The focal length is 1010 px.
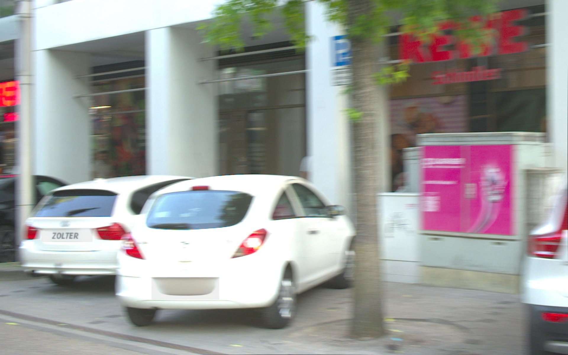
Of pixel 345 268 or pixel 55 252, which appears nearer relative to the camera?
pixel 345 268

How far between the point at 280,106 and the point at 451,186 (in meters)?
12.4

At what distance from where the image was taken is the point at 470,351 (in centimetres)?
860

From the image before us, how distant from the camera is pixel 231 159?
2167cm

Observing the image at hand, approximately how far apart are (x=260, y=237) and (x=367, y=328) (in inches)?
51.5

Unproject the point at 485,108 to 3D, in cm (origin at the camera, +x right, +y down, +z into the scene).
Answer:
(340, -108, 1692)

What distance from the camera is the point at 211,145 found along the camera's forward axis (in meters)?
17.6

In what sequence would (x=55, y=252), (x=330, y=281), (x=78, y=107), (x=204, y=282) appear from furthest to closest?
(x=78, y=107) > (x=55, y=252) > (x=330, y=281) > (x=204, y=282)

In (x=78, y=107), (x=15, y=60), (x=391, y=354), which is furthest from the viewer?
(x=15, y=60)

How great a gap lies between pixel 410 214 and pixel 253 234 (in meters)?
3.47

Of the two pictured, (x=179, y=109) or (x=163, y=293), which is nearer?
(x=163, y=293)

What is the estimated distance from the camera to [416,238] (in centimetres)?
1242

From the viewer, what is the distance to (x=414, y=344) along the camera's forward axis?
915 cm

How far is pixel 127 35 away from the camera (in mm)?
18198

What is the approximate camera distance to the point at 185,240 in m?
9.68

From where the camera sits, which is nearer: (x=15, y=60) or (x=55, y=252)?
(x=55, y=252)

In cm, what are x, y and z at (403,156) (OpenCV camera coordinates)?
(219, -30, 1829)

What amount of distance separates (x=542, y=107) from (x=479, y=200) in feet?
16.3

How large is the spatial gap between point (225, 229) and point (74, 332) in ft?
6.41

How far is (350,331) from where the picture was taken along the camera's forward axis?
9.98 m

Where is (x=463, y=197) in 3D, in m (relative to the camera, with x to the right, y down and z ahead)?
(2.12, 0.27, 11.83)

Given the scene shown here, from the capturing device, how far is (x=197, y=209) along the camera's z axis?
33.1 feet

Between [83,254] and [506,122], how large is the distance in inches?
301
